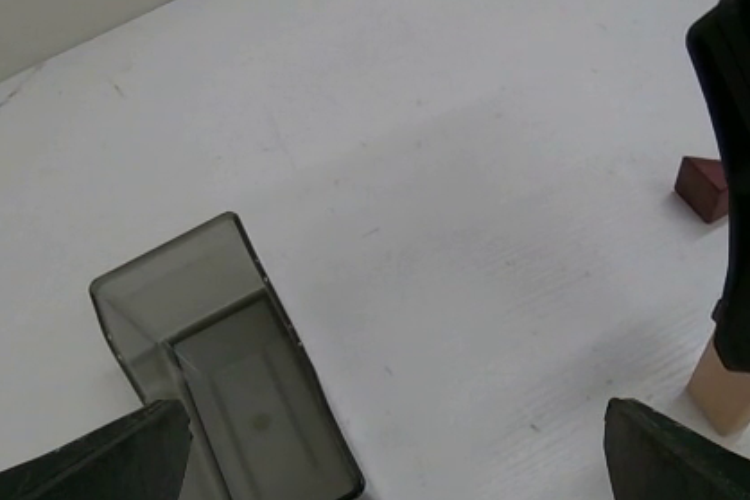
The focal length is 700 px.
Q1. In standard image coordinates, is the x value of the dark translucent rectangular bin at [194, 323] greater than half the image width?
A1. no

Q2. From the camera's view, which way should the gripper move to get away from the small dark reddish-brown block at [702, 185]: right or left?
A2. left

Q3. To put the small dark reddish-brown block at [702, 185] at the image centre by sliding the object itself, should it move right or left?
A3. left

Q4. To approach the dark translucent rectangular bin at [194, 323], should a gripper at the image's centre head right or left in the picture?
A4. left

